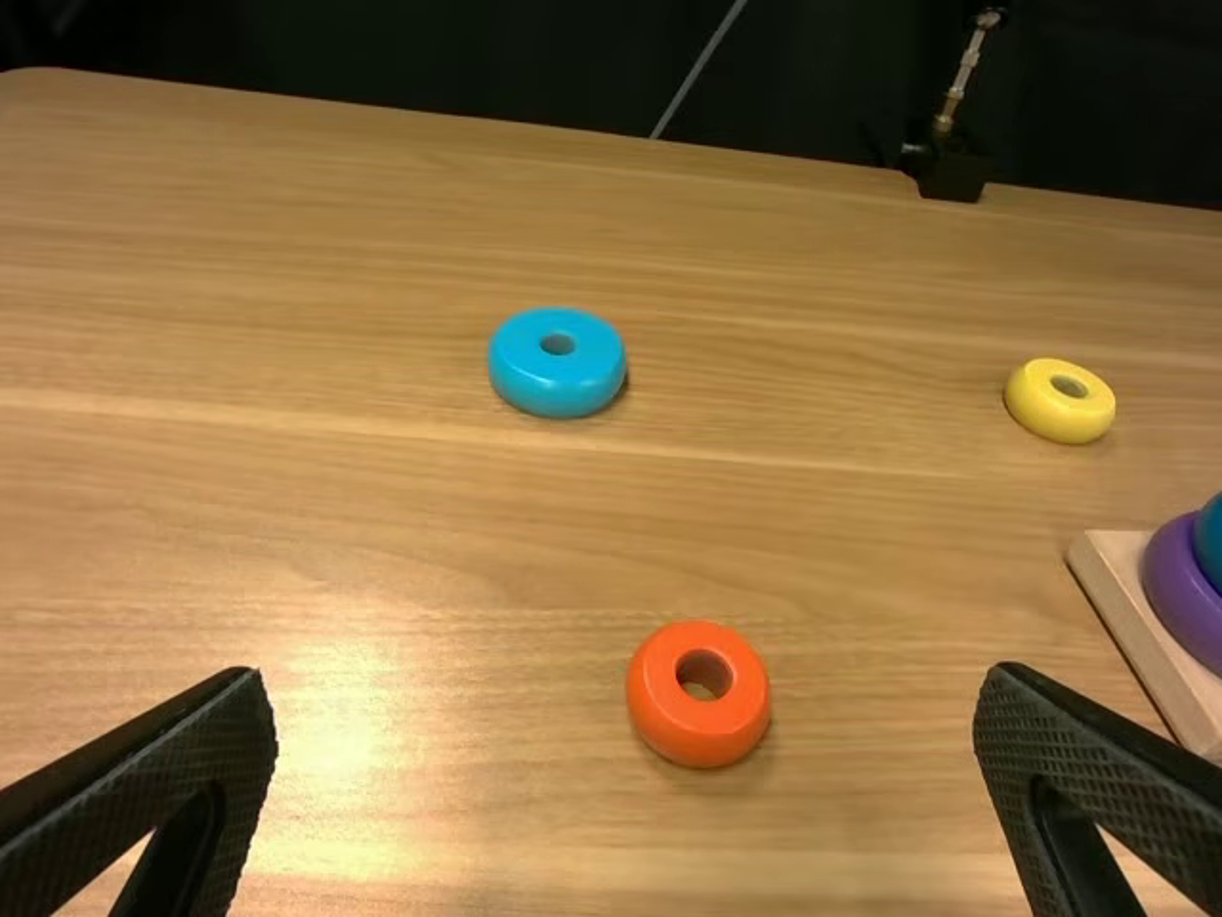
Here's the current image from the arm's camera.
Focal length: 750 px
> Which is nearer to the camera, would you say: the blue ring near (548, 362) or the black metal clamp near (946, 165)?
The blue ring
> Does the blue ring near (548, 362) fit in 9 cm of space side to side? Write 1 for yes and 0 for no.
1
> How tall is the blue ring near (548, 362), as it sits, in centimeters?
2.0 cm
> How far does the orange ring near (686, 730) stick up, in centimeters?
2.1 cm
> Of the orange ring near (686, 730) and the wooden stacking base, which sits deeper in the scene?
The wooden stacking base
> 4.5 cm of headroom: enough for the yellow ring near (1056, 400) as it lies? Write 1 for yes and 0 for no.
1
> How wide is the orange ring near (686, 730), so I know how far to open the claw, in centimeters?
4.1 cm
